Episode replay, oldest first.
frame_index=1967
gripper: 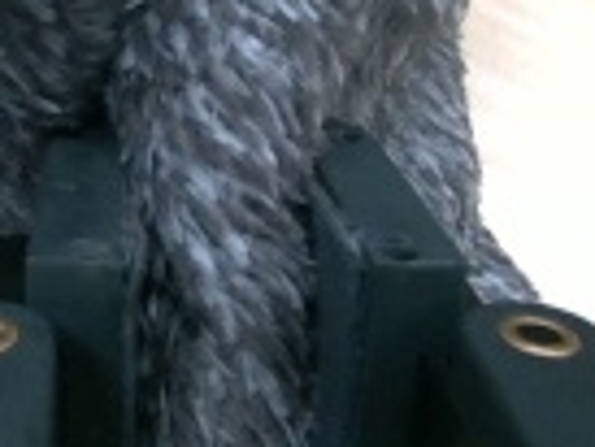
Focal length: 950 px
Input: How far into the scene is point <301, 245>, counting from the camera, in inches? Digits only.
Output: 3.5
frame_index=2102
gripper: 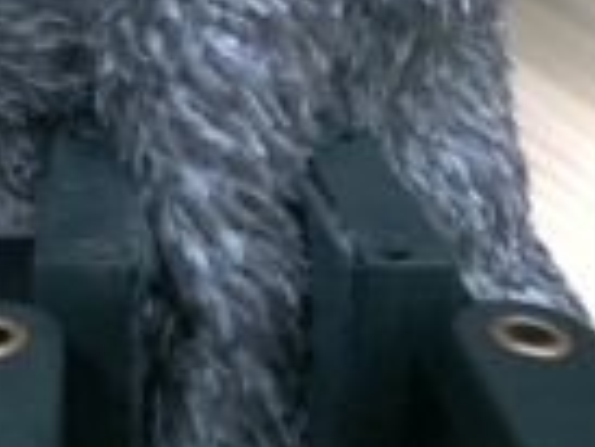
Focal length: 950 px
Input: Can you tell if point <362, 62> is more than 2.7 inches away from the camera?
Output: yes
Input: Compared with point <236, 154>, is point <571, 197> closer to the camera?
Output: no
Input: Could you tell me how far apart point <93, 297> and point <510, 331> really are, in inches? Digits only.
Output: 1.3
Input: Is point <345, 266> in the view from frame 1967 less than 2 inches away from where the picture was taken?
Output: no
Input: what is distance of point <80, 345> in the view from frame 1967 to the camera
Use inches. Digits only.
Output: 2.9
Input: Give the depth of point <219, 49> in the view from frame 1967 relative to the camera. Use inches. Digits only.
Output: 3.4
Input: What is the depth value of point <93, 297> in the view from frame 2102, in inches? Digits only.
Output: 3.0
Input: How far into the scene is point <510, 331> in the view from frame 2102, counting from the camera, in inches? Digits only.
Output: 3.0
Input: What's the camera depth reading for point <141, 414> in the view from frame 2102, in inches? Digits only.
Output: 3.3
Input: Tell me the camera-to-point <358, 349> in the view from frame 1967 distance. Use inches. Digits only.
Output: 3.1
